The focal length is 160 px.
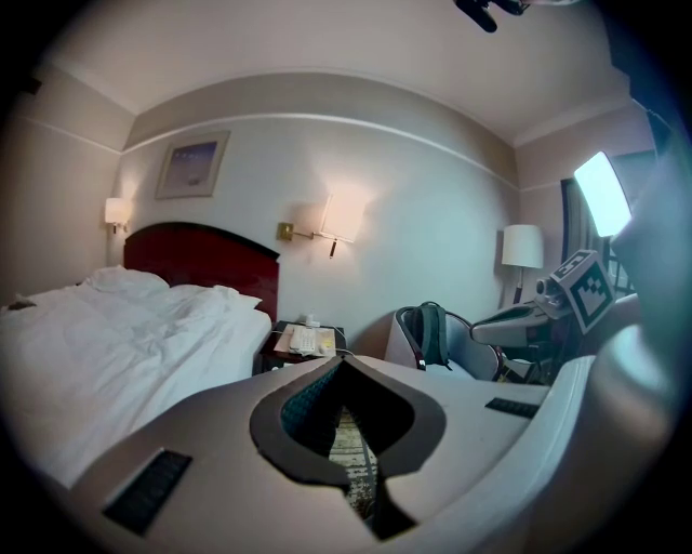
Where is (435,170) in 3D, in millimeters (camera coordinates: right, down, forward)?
(812, -908, 1195)

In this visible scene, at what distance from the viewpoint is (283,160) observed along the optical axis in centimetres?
107.6

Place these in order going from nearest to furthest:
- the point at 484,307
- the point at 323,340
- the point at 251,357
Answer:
the point at 251,357 → the point at 323,340 → the point at 484,307

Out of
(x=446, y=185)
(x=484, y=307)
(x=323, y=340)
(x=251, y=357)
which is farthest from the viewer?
(x=484, y=307)

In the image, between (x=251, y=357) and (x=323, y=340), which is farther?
(x=323, y=340)

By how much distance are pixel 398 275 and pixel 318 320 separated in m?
0.74

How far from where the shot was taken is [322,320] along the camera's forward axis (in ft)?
4.18

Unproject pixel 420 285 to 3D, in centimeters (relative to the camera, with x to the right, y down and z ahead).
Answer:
(65.3, 10.0, 131.3)

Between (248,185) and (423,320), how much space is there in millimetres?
1642

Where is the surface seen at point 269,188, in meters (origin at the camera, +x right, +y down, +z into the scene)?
(-0.550, -0.637, 1.097)

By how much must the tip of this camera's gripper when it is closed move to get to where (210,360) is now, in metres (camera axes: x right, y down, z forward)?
(-0.527, 0.290, 0.383)

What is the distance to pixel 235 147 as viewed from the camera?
101.1cm

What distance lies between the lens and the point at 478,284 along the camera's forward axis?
138.7 centimetres

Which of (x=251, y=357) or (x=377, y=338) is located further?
(x=377, y=338)

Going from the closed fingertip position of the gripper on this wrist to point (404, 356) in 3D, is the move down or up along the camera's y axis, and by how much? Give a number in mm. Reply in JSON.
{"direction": "down", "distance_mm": 429}

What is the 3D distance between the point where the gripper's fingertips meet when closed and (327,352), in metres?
0.91

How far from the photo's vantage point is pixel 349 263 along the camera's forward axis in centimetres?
123.2

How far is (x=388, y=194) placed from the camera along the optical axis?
1.19 meters

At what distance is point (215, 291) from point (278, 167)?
994mm

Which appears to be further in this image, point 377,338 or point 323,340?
point 377,338

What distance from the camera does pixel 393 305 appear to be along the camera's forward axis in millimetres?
1315

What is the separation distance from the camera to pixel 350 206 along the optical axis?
963 millimetres

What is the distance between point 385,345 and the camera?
1363 millimetres

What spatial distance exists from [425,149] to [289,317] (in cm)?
185.9

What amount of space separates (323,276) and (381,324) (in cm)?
62.4

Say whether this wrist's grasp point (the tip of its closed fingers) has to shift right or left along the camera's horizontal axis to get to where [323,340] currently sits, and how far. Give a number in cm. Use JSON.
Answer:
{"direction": "left", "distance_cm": 13.6}

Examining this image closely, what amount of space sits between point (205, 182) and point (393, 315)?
1.94 meters
